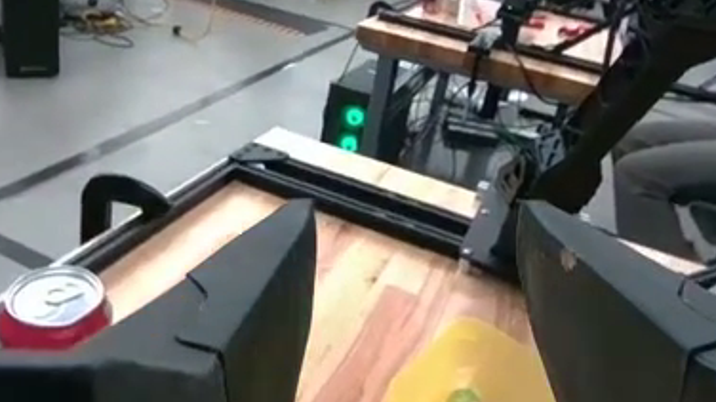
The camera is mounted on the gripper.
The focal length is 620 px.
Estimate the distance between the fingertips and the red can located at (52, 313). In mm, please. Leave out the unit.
334
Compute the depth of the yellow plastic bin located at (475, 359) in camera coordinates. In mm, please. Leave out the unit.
509
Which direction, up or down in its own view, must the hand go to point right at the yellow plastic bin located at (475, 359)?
down
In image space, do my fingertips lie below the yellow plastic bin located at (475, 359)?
no
